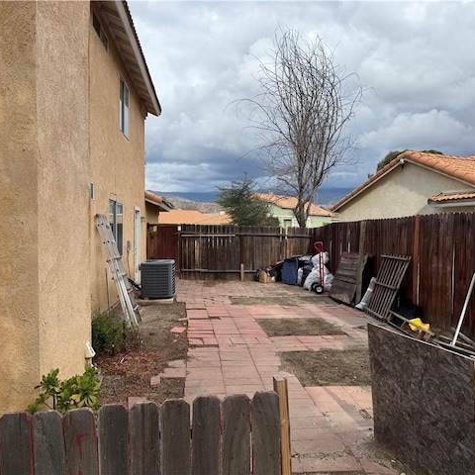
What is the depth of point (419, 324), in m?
7.156
